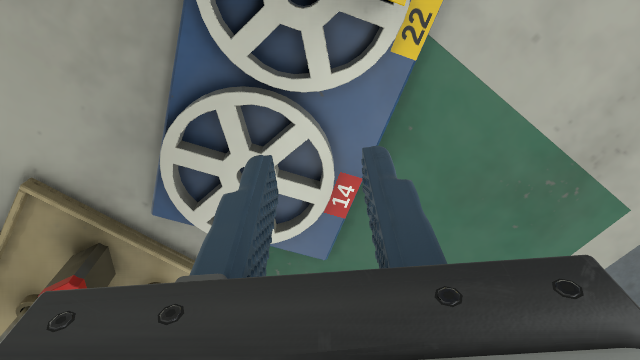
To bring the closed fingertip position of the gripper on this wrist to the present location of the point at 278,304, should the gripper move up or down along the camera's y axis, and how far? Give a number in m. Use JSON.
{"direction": "down", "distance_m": 0.026}

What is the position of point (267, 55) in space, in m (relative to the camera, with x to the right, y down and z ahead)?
(-0.032, -0.075, 0.234)

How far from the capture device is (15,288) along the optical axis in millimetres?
332

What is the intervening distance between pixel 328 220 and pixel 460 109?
0.12m

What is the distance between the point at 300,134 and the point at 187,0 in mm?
99

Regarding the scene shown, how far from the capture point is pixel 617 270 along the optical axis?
149.1 cm

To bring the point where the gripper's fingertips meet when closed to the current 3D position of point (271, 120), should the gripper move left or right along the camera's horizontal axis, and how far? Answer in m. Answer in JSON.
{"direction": "left", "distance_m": 0.031}

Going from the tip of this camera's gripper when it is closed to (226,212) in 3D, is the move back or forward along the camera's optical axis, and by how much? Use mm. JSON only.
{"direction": "back", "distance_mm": 41}

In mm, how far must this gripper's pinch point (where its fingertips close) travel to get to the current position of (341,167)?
108

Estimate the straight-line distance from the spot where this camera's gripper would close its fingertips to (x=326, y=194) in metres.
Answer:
0.10

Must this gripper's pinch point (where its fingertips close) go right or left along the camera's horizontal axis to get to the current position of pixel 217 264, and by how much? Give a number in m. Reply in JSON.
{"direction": "left", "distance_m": 0.026}

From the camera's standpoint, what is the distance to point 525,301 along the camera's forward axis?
67mm

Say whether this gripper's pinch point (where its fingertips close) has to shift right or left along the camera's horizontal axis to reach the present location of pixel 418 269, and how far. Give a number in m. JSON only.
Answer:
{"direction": "right", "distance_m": 0.020}

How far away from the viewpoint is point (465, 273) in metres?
0.07

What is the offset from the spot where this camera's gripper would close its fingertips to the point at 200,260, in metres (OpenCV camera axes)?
(-0.031, 0.025, -0.060)

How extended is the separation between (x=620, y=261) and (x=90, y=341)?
1.85 m

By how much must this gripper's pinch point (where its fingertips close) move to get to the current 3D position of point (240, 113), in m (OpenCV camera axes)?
(-0.050, -0.039, 0.082)

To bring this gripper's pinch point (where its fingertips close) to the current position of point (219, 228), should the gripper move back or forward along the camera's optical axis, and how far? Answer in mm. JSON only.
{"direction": "back", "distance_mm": 48}

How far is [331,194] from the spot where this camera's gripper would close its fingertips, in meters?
0.12

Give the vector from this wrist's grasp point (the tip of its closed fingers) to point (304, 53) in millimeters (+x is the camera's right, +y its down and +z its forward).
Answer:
(-9, -72, 69)
